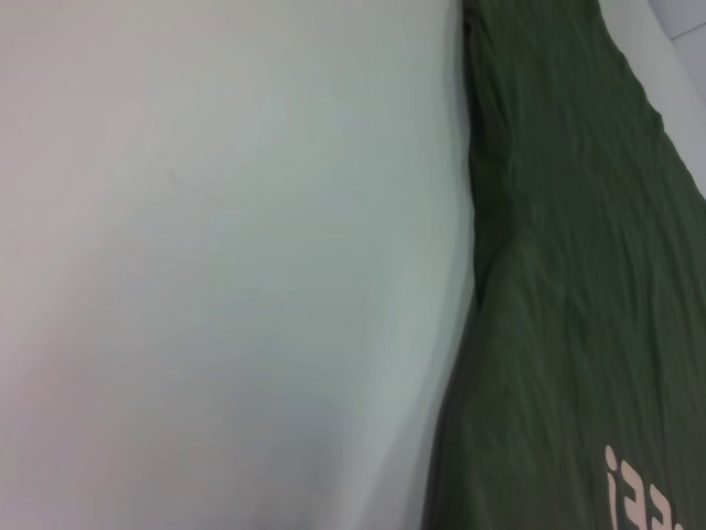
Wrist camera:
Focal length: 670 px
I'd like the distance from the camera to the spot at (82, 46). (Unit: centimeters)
Estimated at 17.3 cm.
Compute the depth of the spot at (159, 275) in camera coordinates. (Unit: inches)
I'd say 6.7 in.
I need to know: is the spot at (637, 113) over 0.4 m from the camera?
Yes
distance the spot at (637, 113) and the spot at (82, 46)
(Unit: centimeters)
Estimated: 59.6 cm.
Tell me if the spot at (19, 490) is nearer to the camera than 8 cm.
No
